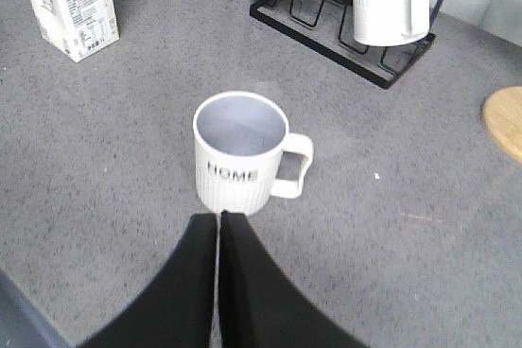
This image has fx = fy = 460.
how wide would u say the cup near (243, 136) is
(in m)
0.101 m
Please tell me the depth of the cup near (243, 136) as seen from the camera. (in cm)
43.1 cm
